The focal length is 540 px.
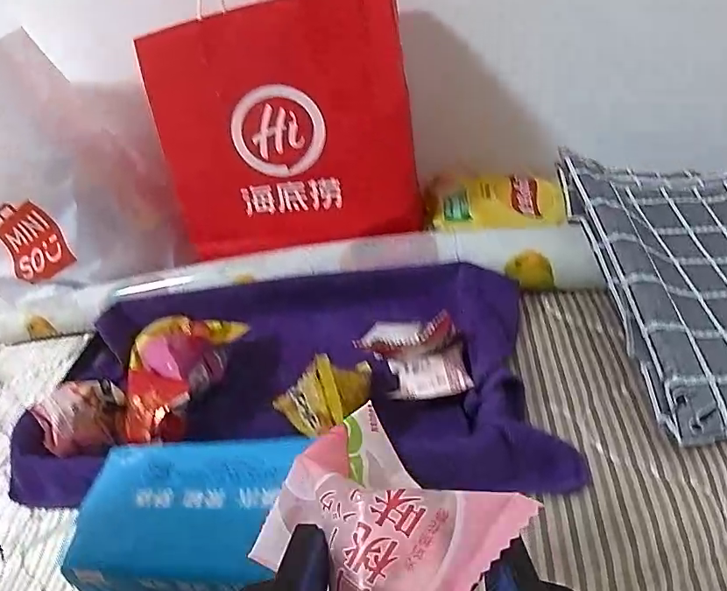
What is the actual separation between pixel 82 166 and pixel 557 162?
0.485 m

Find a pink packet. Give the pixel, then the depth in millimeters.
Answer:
(404, 558), 99 millimeters

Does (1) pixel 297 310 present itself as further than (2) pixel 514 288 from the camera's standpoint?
Yes

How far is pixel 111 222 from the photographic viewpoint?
0.499m

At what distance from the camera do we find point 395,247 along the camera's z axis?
0.460 metres

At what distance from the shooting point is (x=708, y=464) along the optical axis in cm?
27.2

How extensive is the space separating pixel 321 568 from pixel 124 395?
0.298 m

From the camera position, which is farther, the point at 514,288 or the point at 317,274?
the point at 317,274

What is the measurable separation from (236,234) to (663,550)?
449 millimetres

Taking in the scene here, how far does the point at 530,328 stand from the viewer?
0.419 m

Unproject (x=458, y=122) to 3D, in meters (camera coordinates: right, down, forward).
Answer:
(0.096, -0.186, 0.546)

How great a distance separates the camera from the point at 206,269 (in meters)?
0.481

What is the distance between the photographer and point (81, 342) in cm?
50.9

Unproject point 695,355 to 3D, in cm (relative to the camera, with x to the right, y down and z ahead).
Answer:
(21.8, 3.1, 30.7)

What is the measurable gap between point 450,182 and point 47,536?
0.481m

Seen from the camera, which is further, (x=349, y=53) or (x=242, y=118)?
(x=242, y=118)

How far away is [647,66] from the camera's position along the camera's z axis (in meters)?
0.480

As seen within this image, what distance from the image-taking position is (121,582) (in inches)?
8.19
